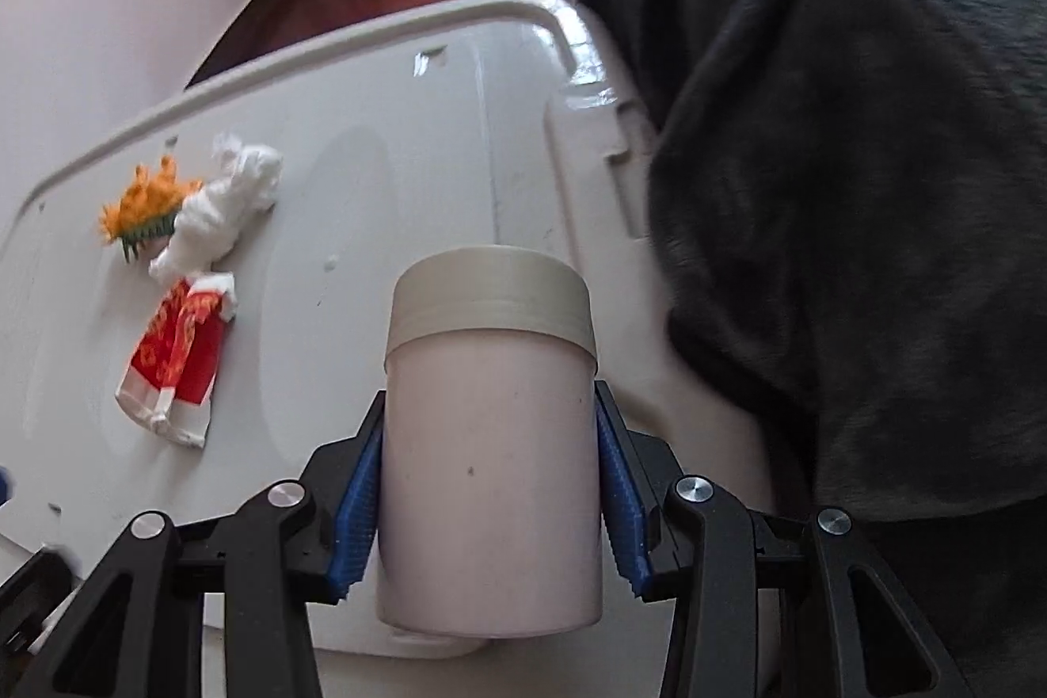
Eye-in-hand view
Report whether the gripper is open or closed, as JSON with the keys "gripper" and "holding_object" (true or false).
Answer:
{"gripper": "closed", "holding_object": true}
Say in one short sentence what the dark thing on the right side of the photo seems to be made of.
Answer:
It seems to be made of soft, fuzzy fabric.
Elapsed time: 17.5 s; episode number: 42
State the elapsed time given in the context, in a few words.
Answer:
17.5 seconds
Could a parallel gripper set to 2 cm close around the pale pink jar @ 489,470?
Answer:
No
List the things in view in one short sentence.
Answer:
There is a pale pink jar with a beige lid, a crumpled white tissue, a red and white wrapper, an orange and green crumpled item, a white plastic surface and a dark blanket.
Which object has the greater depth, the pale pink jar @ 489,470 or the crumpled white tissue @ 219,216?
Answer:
crumpled white tissue
